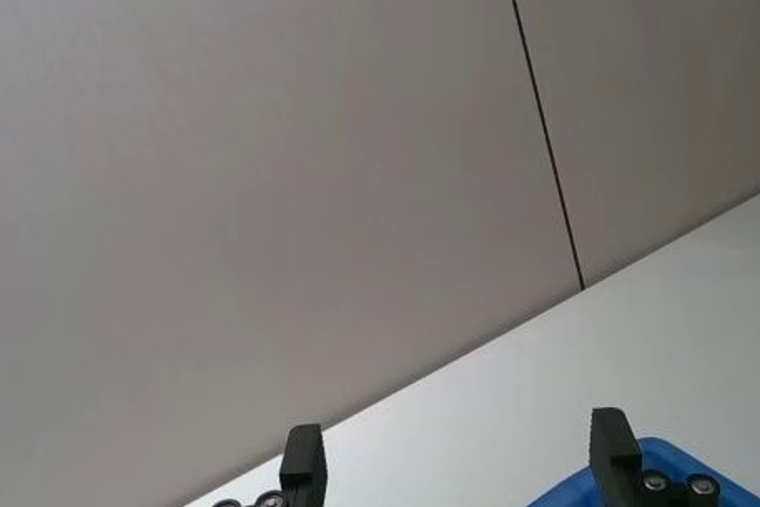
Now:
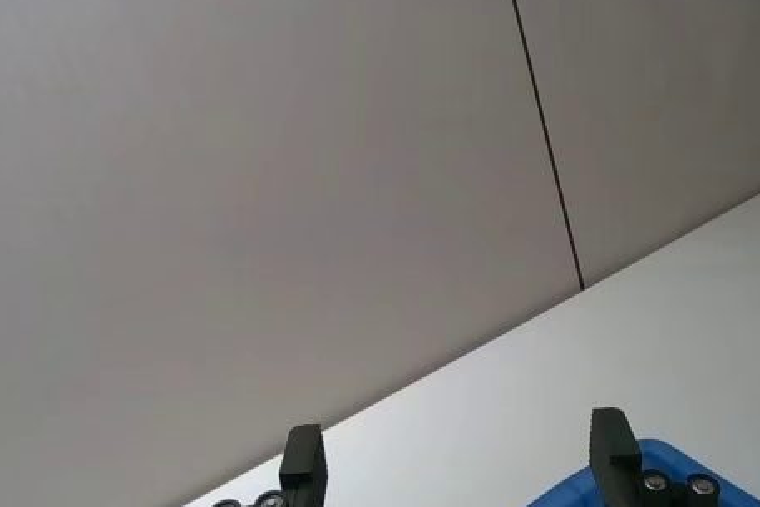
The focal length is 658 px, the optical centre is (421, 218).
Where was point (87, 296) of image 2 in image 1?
[87, 296]
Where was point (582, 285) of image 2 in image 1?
[582, 284]
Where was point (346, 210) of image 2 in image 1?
[347, 210]
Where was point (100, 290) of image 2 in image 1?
[101, 290]
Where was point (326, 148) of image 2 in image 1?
[327, 148]
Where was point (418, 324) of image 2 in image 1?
[418, 324]
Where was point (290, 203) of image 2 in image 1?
[290, 203]
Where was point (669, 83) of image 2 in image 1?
[669, 83]
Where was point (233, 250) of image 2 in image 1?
[234, 250]
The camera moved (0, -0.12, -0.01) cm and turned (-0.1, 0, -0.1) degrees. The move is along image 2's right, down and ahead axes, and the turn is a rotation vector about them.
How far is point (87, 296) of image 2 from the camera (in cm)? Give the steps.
Same point in image 1: (87, 296)
Lens distortion: small
With the camera's turn undone = (87, 296) rotated by (0.1, 0, 0.1) degrees = (87, 294)
Parallax in y = 294 - 296 = -2 px, too small to triangulate
Estimated depth ≈ 43.8 cm
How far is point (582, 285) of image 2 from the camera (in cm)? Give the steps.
Same point in image 1: (582, 284)
Lens distortion: small
With the camera's turn undone = (582, 284) rotated by (0.1, 0, 0.1) degrees = (582, 283)
Parallax in y = 283 - 285 = -2 px, too small to triangulate
Estimated depth ≈ 65.0 cm
